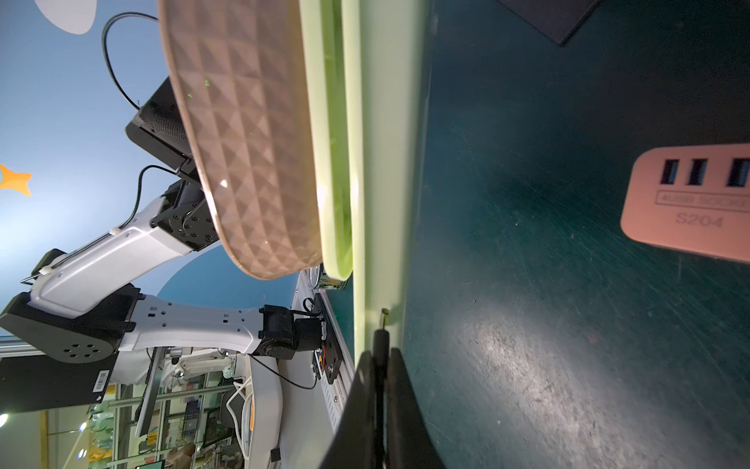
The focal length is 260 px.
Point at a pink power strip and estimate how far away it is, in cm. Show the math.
Position in the image: (686, 210)
Edge pixels: (685, 146), (685, 251)
Apparent size = 251 − 146 = 105 px
Actual size ≈ 5.0 cm
Depth = focal length × actual size / apparent size = 260 × 5.0 / 105 = 12.4 cm
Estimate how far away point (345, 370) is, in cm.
48.9
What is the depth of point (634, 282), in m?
0.17
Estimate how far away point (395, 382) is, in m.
0.08
